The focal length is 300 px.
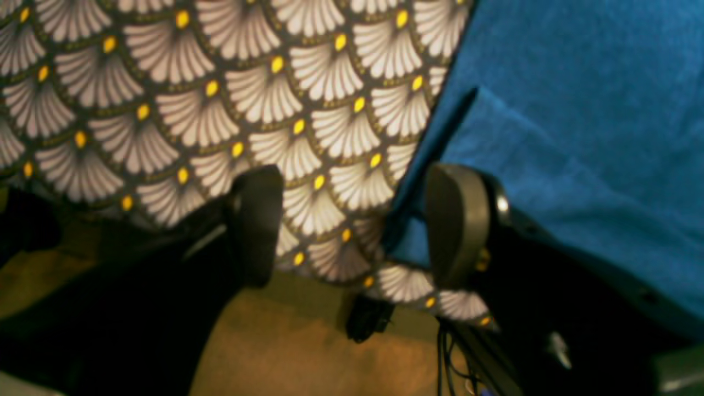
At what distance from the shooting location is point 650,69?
0.151 meters

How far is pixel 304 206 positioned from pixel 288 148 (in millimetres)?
29

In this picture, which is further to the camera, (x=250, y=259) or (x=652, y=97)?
(x=652, y=97)

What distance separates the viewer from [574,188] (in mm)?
158

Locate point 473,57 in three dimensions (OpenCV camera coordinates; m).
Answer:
(0.054, -0.066, 0.138)

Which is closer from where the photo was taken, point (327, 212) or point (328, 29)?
point (328, 29)

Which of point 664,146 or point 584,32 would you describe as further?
point 664,146

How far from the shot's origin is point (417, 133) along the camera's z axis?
0.471 ft

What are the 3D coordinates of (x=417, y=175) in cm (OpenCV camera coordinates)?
(3.0, -1.3, 14.8)

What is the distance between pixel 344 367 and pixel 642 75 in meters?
1.149

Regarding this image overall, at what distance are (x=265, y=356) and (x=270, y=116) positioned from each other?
1087 mm

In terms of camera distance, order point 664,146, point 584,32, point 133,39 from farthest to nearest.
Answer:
point 664,146
point 584,32
point 133,39

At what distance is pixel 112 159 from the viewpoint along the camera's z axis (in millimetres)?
125

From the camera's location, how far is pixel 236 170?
0.441 feet

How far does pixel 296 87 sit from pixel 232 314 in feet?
3.331

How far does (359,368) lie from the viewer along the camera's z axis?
108.1cm

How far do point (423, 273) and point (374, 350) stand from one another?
1.036 meters

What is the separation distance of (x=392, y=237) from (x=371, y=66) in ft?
0.270

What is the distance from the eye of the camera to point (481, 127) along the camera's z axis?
143 millimetres

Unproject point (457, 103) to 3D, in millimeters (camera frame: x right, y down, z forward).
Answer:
(48, -47, 142)

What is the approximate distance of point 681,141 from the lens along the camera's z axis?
0.165 m

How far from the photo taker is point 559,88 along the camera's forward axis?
0.146m

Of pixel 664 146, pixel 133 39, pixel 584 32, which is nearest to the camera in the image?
pixel 133 39
